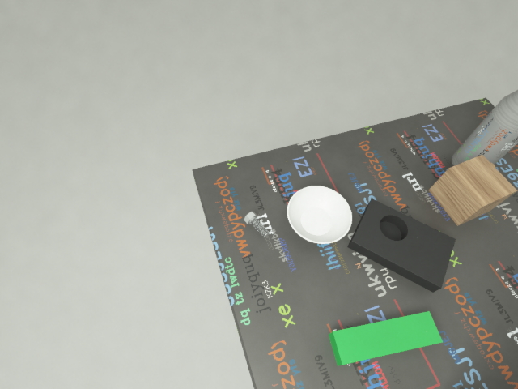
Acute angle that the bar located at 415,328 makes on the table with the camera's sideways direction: 11 deg
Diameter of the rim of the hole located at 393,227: 4 cm
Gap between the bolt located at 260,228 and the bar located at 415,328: 13 cm
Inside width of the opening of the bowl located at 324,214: 8 cm
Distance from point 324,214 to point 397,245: 10 cm
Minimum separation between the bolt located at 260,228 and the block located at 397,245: 10 cm
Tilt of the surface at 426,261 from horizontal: 0 deg
